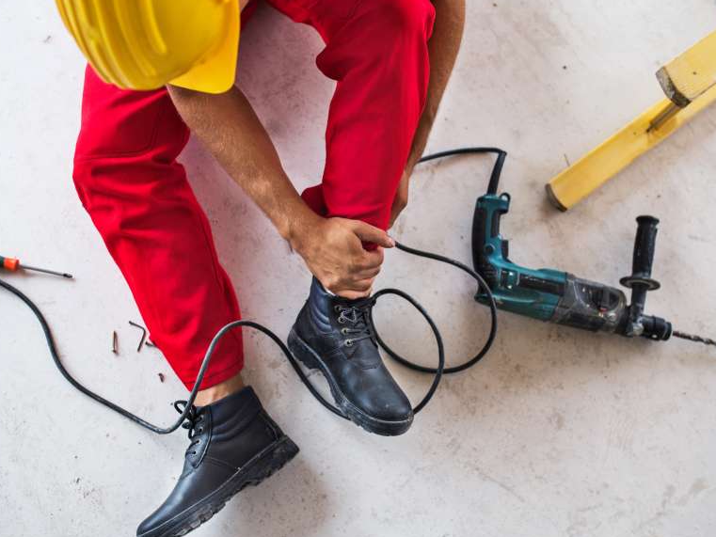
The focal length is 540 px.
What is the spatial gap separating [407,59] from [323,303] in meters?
0.46

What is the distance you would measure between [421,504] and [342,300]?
465 mm

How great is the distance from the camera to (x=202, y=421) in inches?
41.5

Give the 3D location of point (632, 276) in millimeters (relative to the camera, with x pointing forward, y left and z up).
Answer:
(1118, -575, -18)

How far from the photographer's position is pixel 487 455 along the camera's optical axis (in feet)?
3.74

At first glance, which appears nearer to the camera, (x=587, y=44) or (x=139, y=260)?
(x=139, y=260)

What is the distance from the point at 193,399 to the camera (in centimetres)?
102

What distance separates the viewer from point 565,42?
1338 mm

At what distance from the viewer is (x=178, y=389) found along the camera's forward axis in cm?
116

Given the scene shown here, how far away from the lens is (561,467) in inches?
44.9

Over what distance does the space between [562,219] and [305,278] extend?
2.01 ft

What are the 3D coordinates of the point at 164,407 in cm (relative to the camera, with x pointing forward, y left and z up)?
(116, 41, -29)

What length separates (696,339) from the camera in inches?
45.1

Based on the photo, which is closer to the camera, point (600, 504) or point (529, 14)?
point (600, 504)

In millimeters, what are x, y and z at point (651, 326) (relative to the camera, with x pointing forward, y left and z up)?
(1121, -617, -122)

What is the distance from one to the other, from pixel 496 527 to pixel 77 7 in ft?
3.74

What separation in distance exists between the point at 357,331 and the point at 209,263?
313mm

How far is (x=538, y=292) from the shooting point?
1113mm

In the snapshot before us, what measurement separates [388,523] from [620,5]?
1359mm

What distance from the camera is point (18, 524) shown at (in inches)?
43.2

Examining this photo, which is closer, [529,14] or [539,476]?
[539,476]
